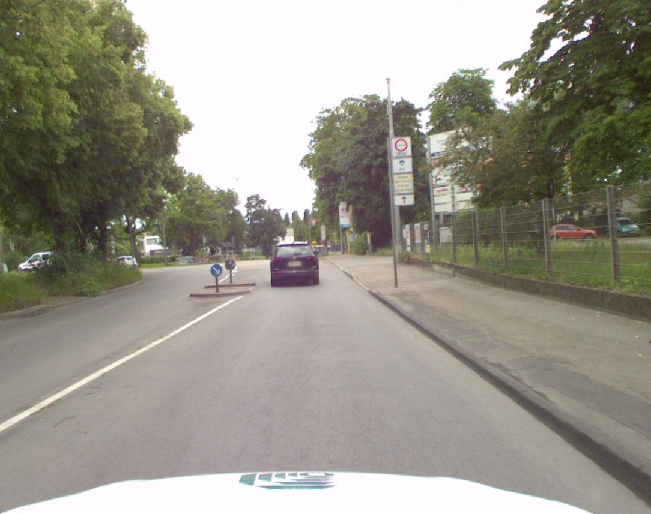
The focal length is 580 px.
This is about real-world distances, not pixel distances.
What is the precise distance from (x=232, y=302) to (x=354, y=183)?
29.2 metres

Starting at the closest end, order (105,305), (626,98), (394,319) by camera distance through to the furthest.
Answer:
(394,319)
(626,98)
(105,305)

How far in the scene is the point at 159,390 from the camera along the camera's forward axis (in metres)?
6.48

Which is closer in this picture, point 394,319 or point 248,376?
point 248,376

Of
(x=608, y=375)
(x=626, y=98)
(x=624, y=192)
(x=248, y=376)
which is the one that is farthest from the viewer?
(x=626, y=98)

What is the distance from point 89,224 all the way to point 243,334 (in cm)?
2366

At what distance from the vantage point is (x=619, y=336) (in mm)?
7849

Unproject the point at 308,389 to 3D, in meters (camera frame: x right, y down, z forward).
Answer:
(-0.22, 1.44, 6.42)

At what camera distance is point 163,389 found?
6.47m

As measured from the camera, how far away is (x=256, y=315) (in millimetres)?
13312

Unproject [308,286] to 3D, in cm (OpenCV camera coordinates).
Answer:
(-71, 105, 2056)

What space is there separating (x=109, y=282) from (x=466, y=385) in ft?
68.6

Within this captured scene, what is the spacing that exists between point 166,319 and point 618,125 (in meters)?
10.5

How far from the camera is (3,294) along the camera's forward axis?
620 inches

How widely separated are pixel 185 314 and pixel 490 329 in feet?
24.2

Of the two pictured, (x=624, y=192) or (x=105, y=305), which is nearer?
(x=624, y=192)

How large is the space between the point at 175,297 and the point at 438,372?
12894 millimetres

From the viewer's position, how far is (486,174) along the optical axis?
15.2 metres

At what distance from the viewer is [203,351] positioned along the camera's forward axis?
8797mm

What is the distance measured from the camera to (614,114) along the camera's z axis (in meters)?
15.5

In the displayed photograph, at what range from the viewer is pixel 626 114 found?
508 inches

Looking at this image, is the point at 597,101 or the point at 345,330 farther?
the point at 597,101

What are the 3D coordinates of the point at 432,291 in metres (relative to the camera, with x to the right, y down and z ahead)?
(2.69, 0.90, 15.43)
